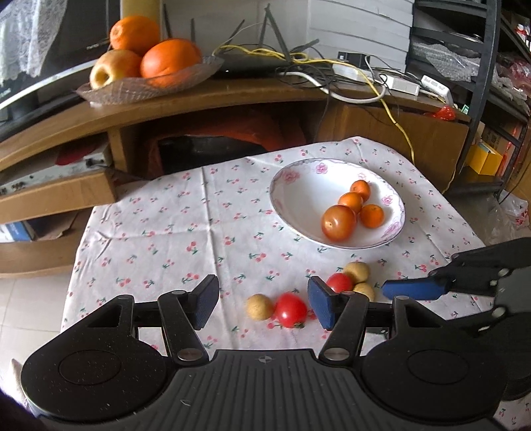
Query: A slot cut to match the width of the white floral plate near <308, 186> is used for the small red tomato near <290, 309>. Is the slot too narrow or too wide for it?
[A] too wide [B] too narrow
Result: A
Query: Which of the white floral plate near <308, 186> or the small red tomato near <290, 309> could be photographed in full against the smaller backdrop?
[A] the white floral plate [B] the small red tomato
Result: B
